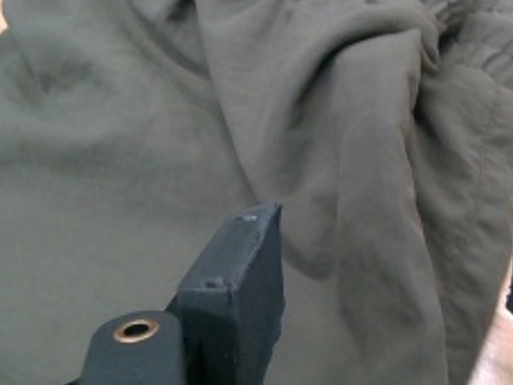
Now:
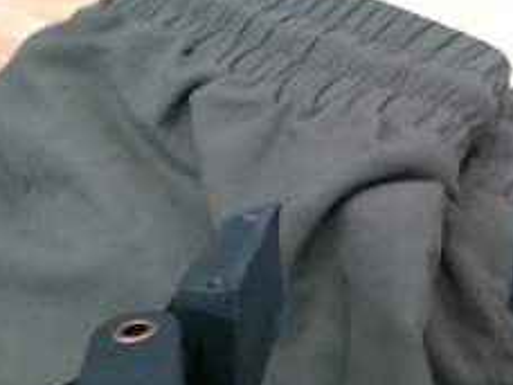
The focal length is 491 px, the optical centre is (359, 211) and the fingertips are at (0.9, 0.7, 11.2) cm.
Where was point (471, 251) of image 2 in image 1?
[450, 111]
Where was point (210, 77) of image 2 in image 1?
out of view
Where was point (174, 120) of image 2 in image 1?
[180, 17]
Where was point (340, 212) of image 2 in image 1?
[331, 66]
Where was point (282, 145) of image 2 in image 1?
[279, 25]
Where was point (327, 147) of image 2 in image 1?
[319, 18]
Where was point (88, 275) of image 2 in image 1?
[106, 146]
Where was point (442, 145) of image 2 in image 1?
[423, 10]
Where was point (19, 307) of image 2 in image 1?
[42, 184]
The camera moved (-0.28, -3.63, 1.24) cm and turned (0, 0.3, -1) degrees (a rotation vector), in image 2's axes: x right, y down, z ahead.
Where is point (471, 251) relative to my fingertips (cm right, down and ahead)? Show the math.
Match in image 1: (450, 111)
Lens distortion: small
Corrected for the turn = (450, 111) rotated by (0, -0.3, 1) degrees = (449, 113)
Shift in y = 113 - 251 = -138 px
Pixels from centre = 113 - 211 = -98 px
Depth = (focal length · move down - pixels from centre · move ahead) / shift = (491 · (-3.63) - (-98) · 1.24) / (-138) = (-1782.33 - (-121.52)) / (-138) = -1660.81 / (-138) = 12.0 cm
Right of the camera = (x - centre x) · depth / focal length = (471 - 359) · 12.0 / 491 = 2.7 cm
Down from the camera = (y - centre y) · depth / focal length = (251 - 211) · 12.0 / 491 = 1.0 cm
From the fingertips = (right, down, depth) - fingertips = (2.7, 1.0, 12.0) - (0.9, 0.7, 11.2) = (1.8, 0.3, 0.8) cm
Would the fingertips close on that exact spot? maybe
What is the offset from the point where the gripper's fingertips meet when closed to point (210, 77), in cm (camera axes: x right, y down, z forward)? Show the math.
Match in image 1: out of view, so can't triangulate
Estimated depth ≈ 16.1 cm
Right of the camera = (x - centre x) · depth / focal length = (210 - 359) · 16.1 / 491 = -4.9 cm
Down from the camera = (y - centre y) · depth / focal length = (77 - 211) · 16.1 / 491 = -4.4 cm
From the fingertips = (right, down, depth) - fingertips = (-4.9, -4.4, 16.1) - (0.9, 0.7, 11.2) = (-5.8, -5.1, 4.9) cm
Would the fingertips close on that exact spot? no
